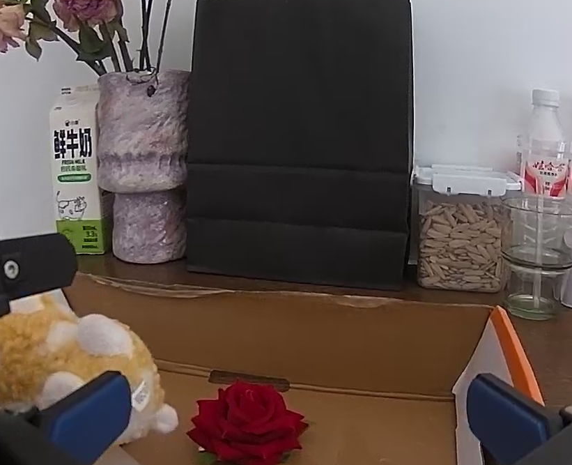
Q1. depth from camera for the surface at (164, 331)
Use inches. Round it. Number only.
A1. 14

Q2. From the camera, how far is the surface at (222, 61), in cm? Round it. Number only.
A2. 56

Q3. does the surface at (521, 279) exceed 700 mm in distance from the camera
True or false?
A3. False.

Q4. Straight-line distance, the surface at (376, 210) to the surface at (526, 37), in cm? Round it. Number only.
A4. 29

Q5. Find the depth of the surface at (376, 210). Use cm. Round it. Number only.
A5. 54

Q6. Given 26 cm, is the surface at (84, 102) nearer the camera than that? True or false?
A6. False.

